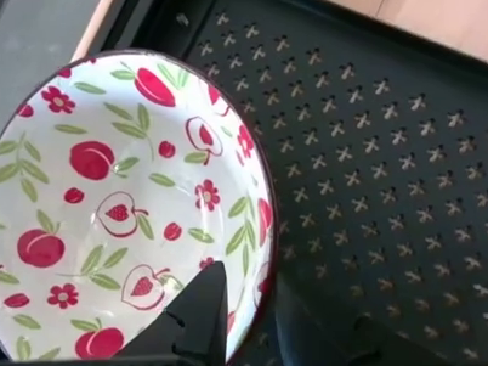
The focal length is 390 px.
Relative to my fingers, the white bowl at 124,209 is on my left.
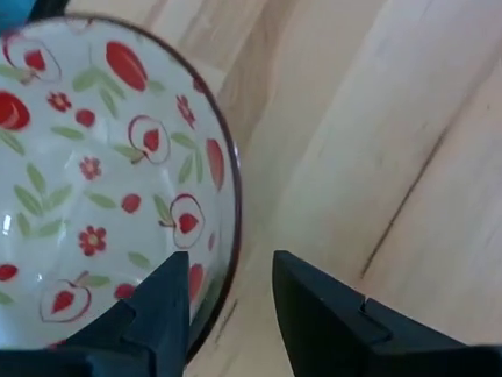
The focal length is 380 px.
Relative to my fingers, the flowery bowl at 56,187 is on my left.
